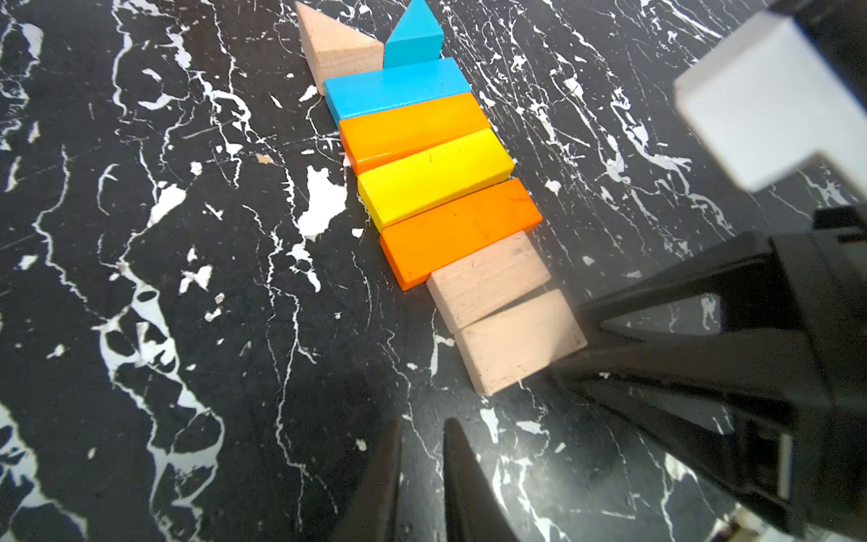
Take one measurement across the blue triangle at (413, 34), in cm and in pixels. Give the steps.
Real span ~ 3.3 cm
Endpoints: (391, 34), (443, 34)
Span in the image = 443 - 391 = 52 px
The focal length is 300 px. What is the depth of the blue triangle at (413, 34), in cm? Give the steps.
Depth = focal length * real span / span in the image = 300 * 3.3 / 52 = 19.0 cm
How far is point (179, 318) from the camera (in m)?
0.134
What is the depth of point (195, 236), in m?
0.147
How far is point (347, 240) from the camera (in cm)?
16.2
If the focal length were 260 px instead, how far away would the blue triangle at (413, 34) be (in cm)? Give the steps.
Depth = focal length * real span / span in the image = 260 * 3.3 / 52 = 16.5 cm
